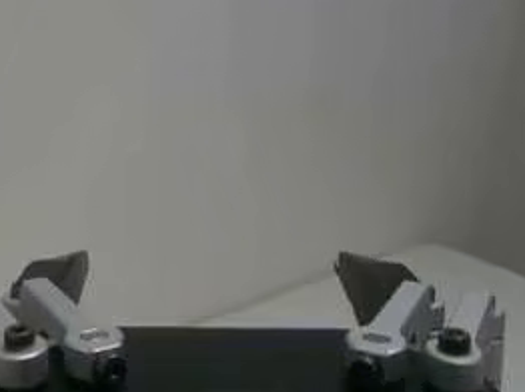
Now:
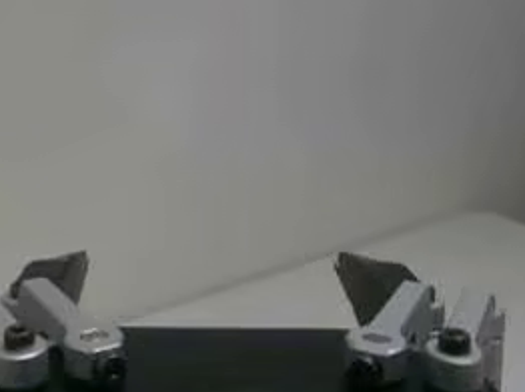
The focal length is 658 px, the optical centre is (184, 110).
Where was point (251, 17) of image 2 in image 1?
[196, 49]
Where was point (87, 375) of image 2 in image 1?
on the gripper
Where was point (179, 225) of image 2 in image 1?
[125, 265]
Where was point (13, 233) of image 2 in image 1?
out of view
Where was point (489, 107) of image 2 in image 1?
[437, 137]
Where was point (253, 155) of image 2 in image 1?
[200, 190]
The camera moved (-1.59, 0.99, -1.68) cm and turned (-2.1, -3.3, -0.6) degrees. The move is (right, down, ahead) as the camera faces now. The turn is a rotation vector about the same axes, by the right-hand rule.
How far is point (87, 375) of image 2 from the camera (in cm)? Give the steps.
Match in image 1: it moves with the camera, so can't triangulate
Estimated depth ≈ 14.1 cm
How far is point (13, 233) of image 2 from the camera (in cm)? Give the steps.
Match in image 1: out of view, so can't triangulate
Estimated depth ≈ 60.6 cm
